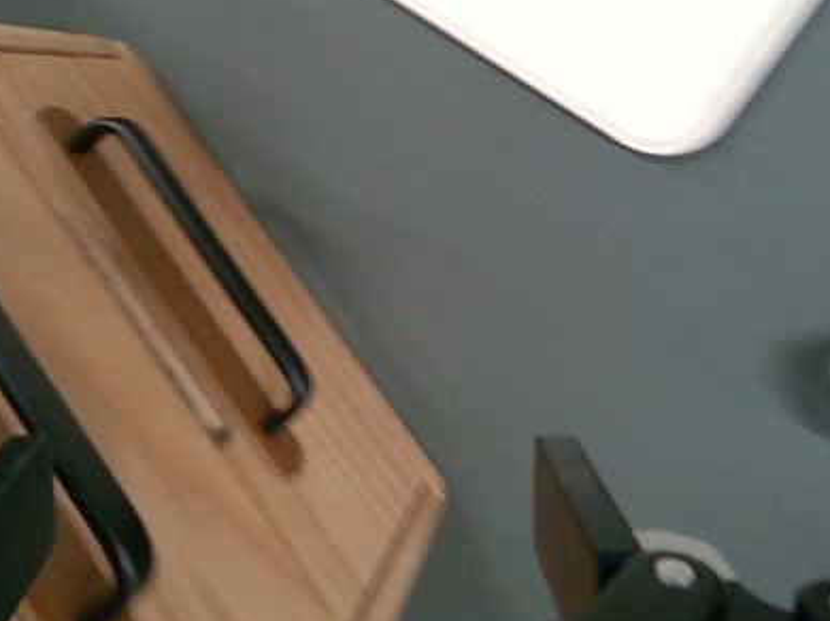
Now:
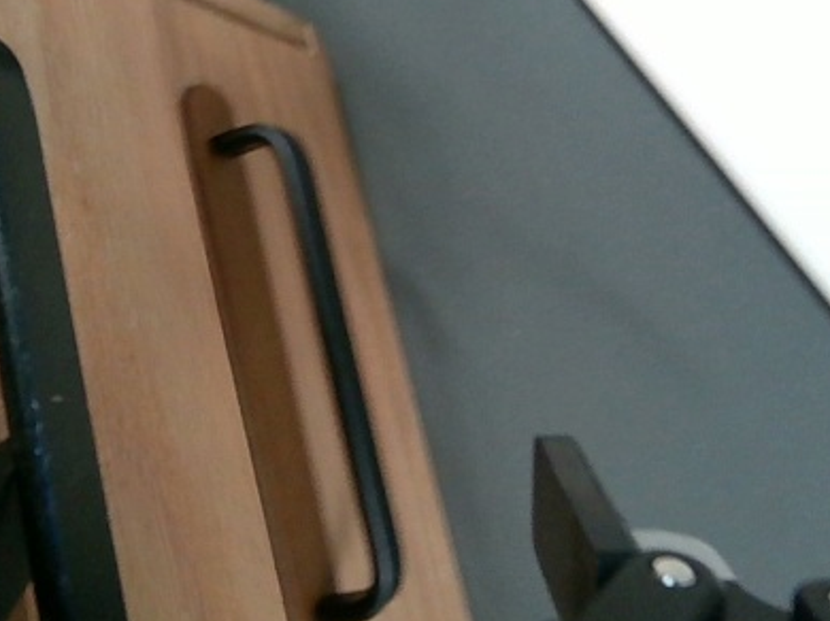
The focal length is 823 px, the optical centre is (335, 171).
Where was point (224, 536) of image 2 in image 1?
[141, 401]
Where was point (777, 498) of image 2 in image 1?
[537, 261]
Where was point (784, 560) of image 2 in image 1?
[556, 300]
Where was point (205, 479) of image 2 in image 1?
[114, 370]
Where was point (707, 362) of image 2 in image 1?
[460, 190]
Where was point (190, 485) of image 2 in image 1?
[104, 375]
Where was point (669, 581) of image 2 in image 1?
on the gripper
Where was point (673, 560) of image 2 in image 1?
on the gripper
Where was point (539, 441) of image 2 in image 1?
on the gripper
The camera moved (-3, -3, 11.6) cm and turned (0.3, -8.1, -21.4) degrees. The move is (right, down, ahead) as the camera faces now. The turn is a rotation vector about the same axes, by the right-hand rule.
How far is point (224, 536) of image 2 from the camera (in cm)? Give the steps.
Same point in image 1: (141, 401)
Lens distortion: small
With the camera's turn undone = (141, 401) rotated by (-0.3, 8.1, 21.4) degrees = (189, 336)
Disparity in y = 336 - 536 = -200 px
Pixels from centre = 336 - 171 = 165 px
Depth = (focal length * move down - pixels from centre * move ahead) / disparity = (823 * (-3) - 165 * 11.6) / (-200) = (-2469 - 1914) / (-200) = -4383 / (-200) = 21.9 cm
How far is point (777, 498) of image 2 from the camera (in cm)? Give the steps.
Same point in image 1: (537, 261)
Lens distortion: small
With the camera's turn undone = (537, 261) rotated by (-0.3, 8.1, 21.4) degrees = (612, 362)
Disparity in x = 612 - 777 = -165 px
Pixels from centre = 612 - 335 = 277 px
Depth = (focal length * move right - pixels from centre * move ahead) / disparity = (823 * (-3) - 277 * 11.6) / (-165) = (-2469 - 3213.2) / (-165) = -5682.2 / (-165) = 34.4 cm
